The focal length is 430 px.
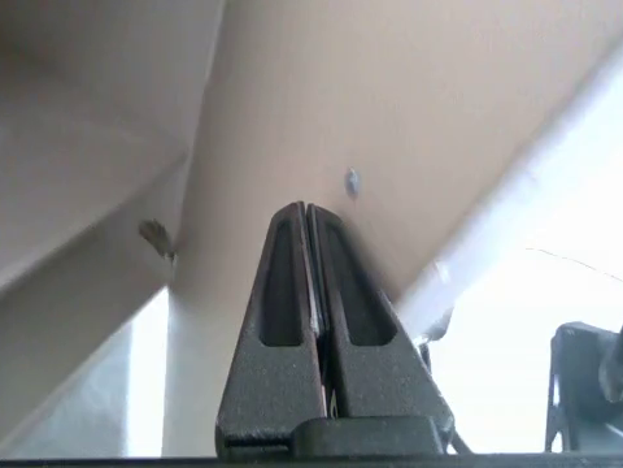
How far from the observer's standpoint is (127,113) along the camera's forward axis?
1.618 feet

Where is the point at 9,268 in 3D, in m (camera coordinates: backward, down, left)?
(-0.306, 0.027, 0.236)

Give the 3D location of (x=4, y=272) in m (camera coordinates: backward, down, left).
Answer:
(-0.303, 0.030, 0.238)

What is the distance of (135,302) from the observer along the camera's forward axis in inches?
23.87

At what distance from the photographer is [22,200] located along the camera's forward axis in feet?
1.145

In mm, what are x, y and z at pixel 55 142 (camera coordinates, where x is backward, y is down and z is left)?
(-412, -95, 265)

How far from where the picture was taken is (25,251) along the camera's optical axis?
12.66 inches

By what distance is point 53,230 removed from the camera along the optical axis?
13.63 inches

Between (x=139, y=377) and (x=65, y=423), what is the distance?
0.122 metres

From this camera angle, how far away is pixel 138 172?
44.1 centimetres

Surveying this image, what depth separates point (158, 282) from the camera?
63.8 cm

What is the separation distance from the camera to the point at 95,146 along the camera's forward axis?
436 mm

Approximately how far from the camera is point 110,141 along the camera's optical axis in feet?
1.486
